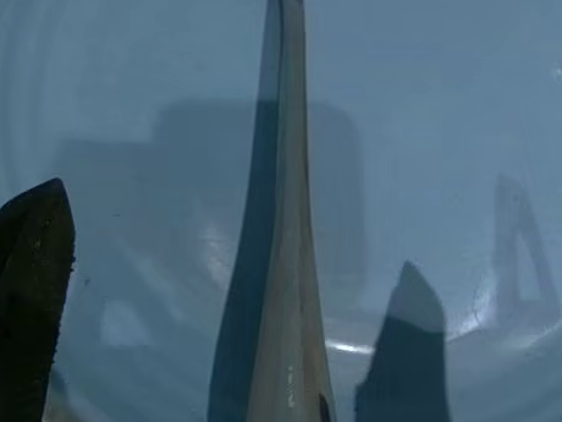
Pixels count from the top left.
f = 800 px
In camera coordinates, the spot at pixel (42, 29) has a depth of 186 millimetres.
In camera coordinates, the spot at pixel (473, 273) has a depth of 185 millimetres.
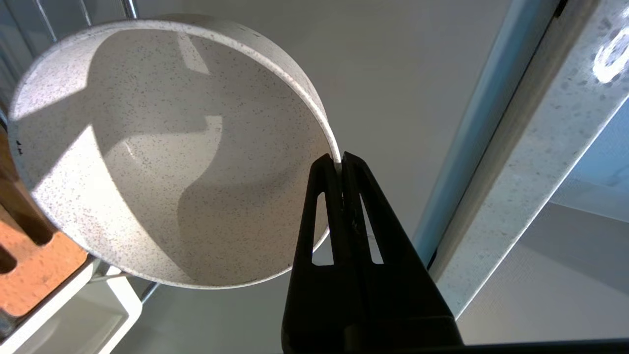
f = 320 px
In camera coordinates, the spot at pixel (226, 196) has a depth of 187 millimetres.
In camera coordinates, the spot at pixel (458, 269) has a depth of 328 millimetres.
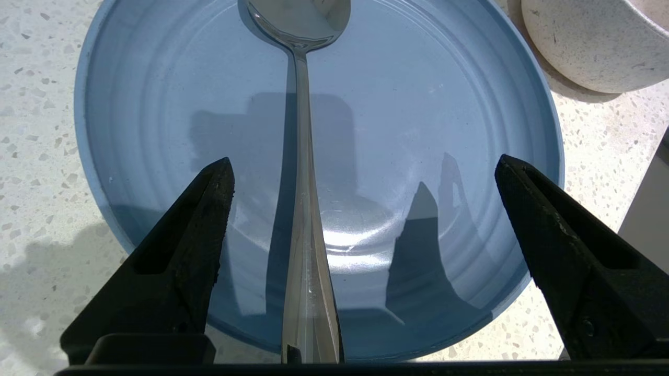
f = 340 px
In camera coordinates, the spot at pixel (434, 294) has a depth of 138 millimetres.
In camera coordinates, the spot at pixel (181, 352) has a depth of 64 millimetres.
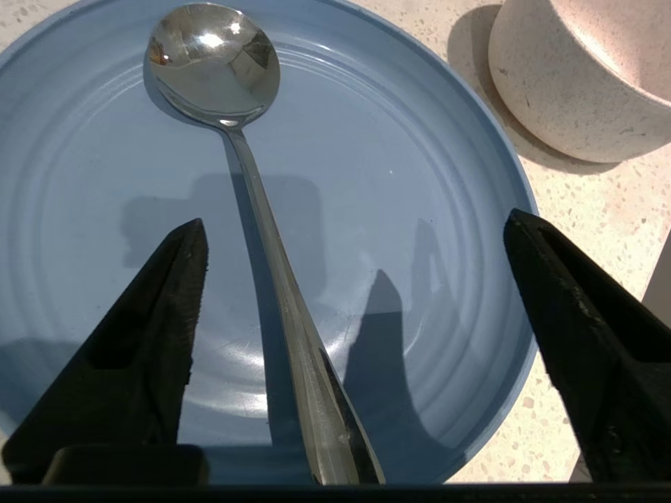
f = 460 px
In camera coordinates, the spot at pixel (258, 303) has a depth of 157 millimetres.
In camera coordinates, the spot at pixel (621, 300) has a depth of 102 millimetres.
